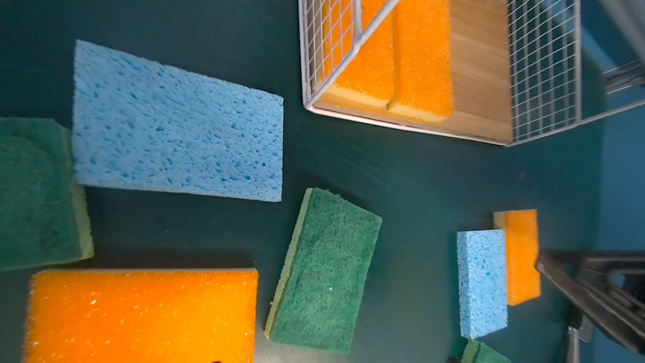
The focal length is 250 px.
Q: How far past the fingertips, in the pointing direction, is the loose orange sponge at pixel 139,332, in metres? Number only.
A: 0.043
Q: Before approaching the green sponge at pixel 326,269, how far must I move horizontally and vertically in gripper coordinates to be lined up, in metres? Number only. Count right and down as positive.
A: (-0.007, 0.037)
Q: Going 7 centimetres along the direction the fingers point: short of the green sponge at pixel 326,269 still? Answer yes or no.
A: Yes.
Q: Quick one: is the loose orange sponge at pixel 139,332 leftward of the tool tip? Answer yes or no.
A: Yes.
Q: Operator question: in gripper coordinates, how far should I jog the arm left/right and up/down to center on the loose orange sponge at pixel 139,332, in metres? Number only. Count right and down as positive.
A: (-0.118, 0.038)
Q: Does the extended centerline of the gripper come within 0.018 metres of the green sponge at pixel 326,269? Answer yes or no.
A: No.
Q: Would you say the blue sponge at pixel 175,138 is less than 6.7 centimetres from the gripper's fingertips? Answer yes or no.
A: No.
